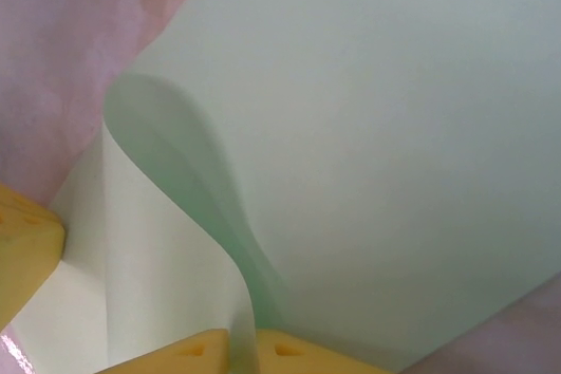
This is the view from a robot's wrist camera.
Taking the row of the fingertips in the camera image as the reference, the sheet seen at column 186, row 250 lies above it.
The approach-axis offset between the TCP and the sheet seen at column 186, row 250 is 16mm.
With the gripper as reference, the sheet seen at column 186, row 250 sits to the left.
